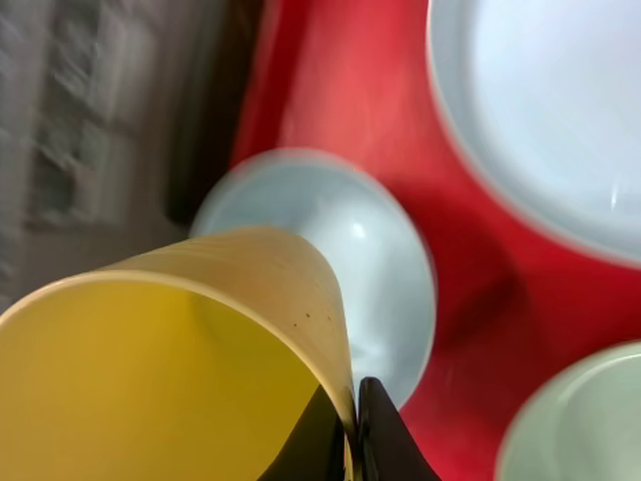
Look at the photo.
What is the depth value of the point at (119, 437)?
11.3 centimeters.
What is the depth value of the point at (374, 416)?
7.2 centimeters.
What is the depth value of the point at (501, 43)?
17.2 centimeters.
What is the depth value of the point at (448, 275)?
19.4 centimeters.
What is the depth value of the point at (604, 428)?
16.3 centimeters.
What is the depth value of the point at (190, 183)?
25.5 centimeters.
